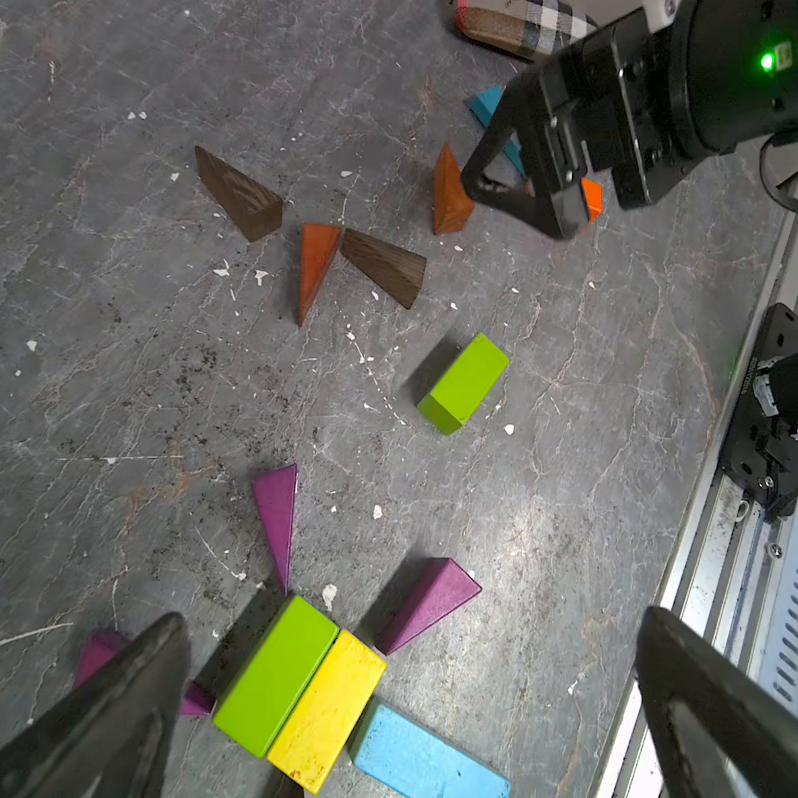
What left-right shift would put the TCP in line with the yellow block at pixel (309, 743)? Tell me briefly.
Should be 49 mm left.
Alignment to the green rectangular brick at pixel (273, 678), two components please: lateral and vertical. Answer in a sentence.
You'd go 67 mm left and 126 mm down.
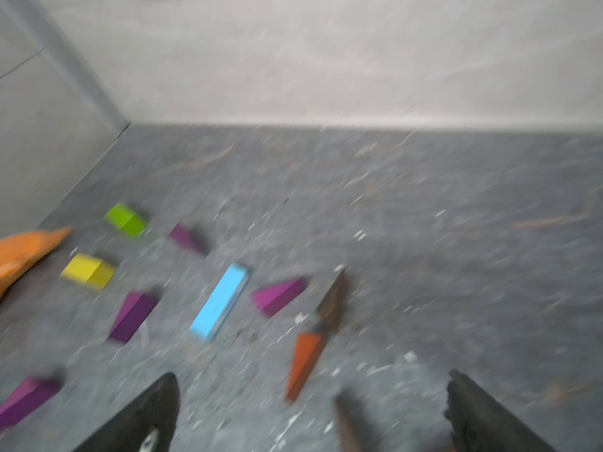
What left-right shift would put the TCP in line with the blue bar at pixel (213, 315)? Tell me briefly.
Should be 131 mm left.
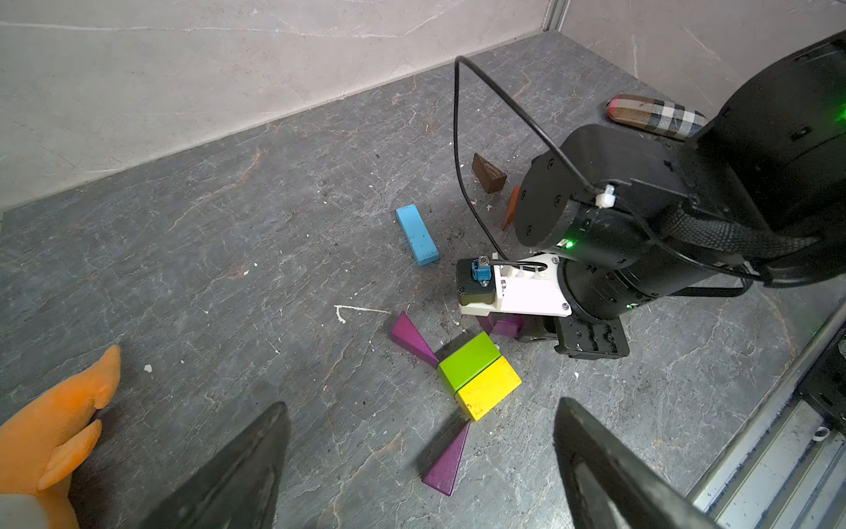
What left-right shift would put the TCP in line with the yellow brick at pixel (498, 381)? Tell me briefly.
Should be 75 mm right.
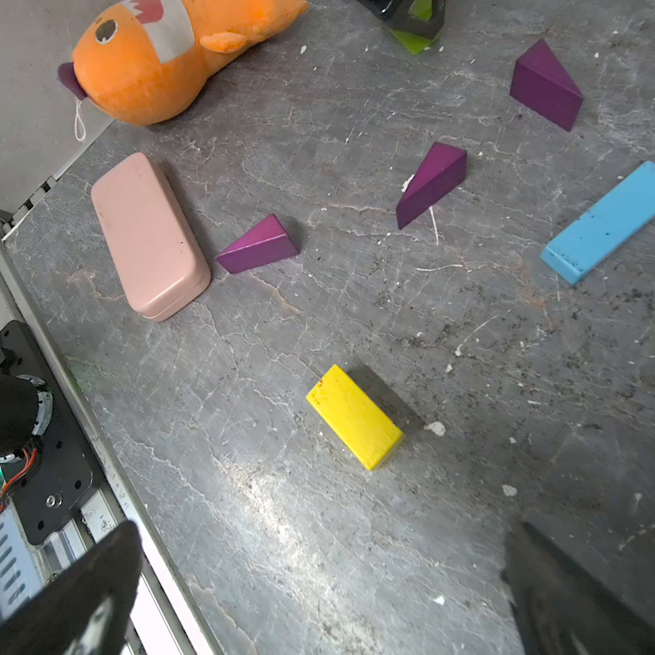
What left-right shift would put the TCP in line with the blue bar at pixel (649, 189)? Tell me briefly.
Should be 205 mm right.
